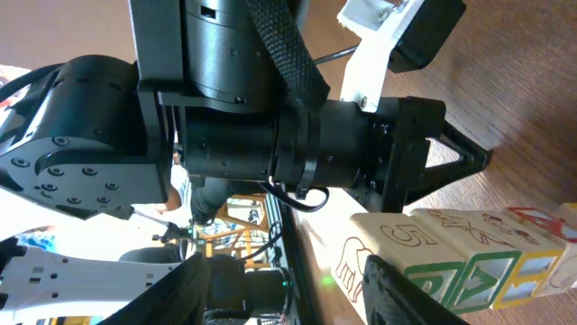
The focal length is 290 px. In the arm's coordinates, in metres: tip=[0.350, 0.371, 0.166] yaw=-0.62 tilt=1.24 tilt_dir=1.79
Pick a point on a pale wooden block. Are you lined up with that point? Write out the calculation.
Pale wooden block: pixel (489, 254)
Where the gripper would land if it went straight down: (353, 266)
Gap right in the picture: about 0.025 m
Gap up in the picture: about 0.005 m
Picture right, in the arm's axes = (cos(yaw), sin(yaw)) = (cos(-0.62), sin(-0.62)) = (0.814, -0.581)
Picture up, in the arm's axes = (-sin(yaw), cos(yaw)) = (0.581, 0.814)
Move = gap right * picture right + gap up * picture up = 0.025 * (0.814, -0.581) + 0.005 * (0.581, 0.814) = (0.023, -0.010) m
Target = tip + move = (0.350, 0.371) + (0.023, -0.010) = (0.373, 0.361) m
Length of the move = sqrt(0.023^2 + (-0.010)^2) = 0.025 m
Lined up (within 0.02 m)? 0.025 >= 0.02, so no
